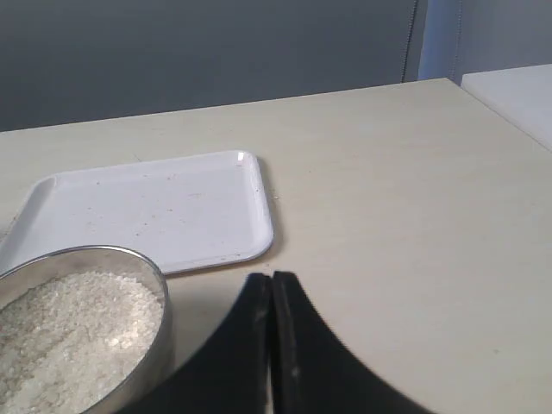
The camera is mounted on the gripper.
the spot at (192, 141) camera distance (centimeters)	59.1
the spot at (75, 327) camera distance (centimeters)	28.8
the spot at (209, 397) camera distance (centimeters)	6.2
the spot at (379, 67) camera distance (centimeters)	91.6
